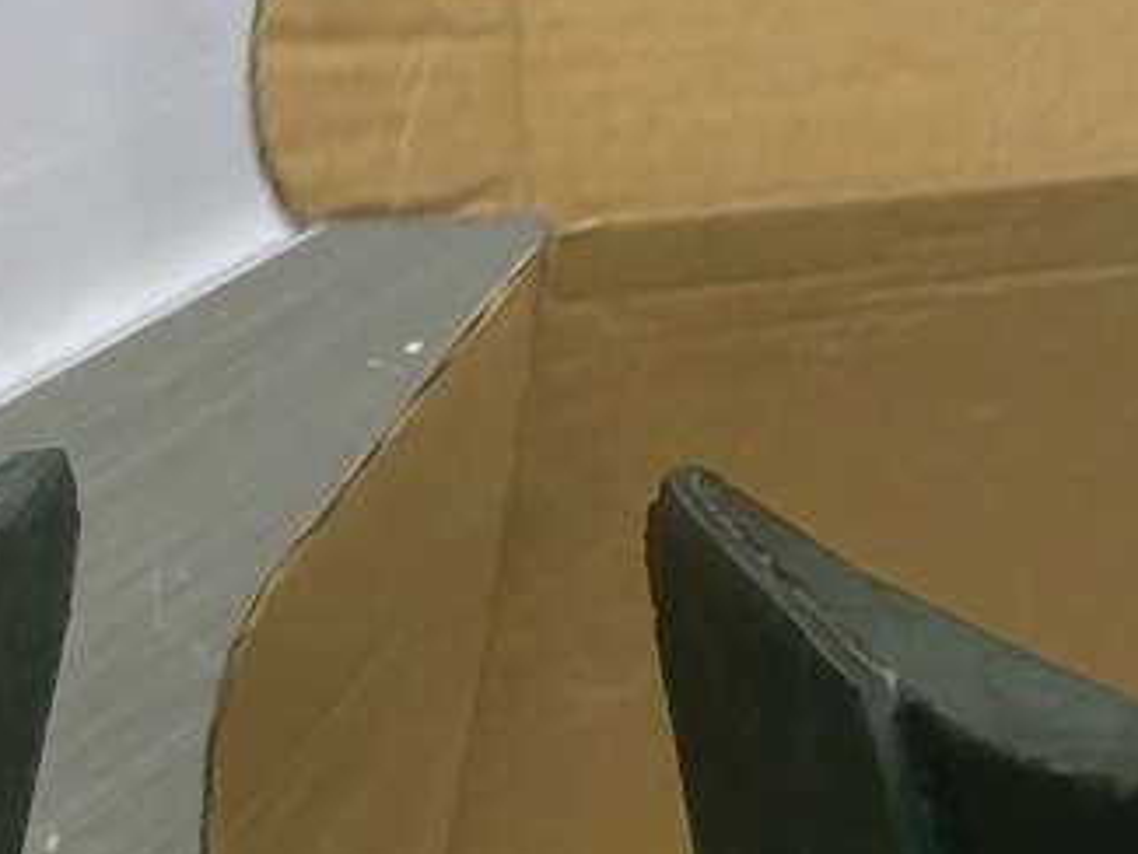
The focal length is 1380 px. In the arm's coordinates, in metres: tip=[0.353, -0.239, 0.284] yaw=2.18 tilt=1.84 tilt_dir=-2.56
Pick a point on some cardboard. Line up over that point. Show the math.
Cardboard: at (947, 50)
Going straight down, the gripper lands at: (348, 476)
Error right in the image ≈ 0.070 m
Error up in the image ≈ 0.028 m
Image right, in the arm's axes = (cos(yaw), sin(yaw)) = (cos(2.18), sin(2.18)) = (-0.572, 0.820)
Image up, in the arm's axes = (-sin(yaw), cos(yaw)) = (-0.820, -0.572)
Move = error right * image right + error up * image up = 0.070 * (-0.572, 0.820) + 0.028 * (-0.820, -0.572) = (-0.063, 0.041) m
New position = tip + move = (0.353, -0.239) + (-0.063, 0.041) = (0.290, -0.198) m
Length of the move = sqrt((-0.063)^2 + 0.041^2) = 0.075 m
Already lined up (within 0.02 m)? 0.075 >= 0.02, so no
